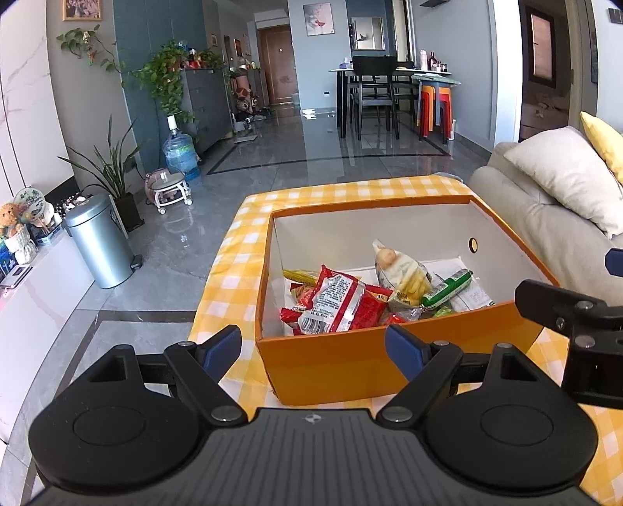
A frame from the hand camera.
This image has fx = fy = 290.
Query: camera to the spot at pixel x=382, y=382 distance pls
(Unit: inches) Just the number.
Result: 9.9
Query: What's the distance to the orange box at x=331, y=368 from the camera position? (Unit: inches) Just the number.
Result: 9.0
Query: I'd like to know the distance between the green sausage stick at x=448, y=290 and the orange box at x=331, y=368. (Unit: inches) Just the number.
Result: 7.0
Query: What's the range from the camera to the red packet at x=339, y=304? (Unit: inches) Just the number.
Result: 11.4
Query: Looking at this photo, what's the depth of the pale yellow pouch at x=401, y=273? (Unit: inches) Just the number.
Result: 12.8
Query: Relative to the green sausage stick at x=448, y=290, how far back does the yellow-checked desk at x=241, y=249 sit? (Unit: inches) Just the number.
Result: 7.9
